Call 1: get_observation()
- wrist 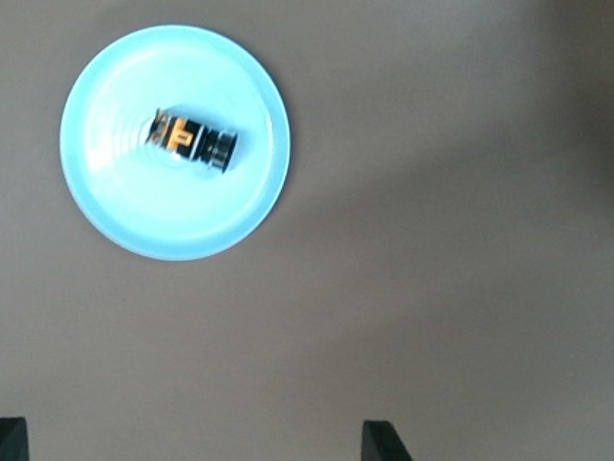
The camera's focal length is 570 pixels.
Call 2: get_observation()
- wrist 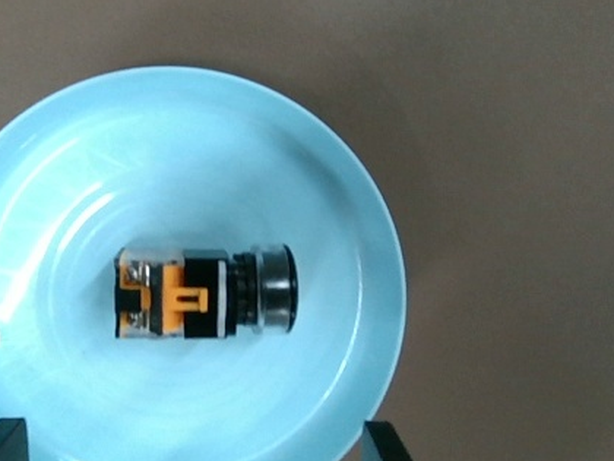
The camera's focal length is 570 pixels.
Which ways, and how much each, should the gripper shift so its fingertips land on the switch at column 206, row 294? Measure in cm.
right 0.2 cm, up 3.9 cm, forward 4.0 cm
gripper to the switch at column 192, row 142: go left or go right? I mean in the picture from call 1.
left
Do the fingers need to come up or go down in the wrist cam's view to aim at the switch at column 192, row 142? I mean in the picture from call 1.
up
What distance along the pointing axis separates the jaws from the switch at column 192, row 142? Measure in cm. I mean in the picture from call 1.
28.0 cm
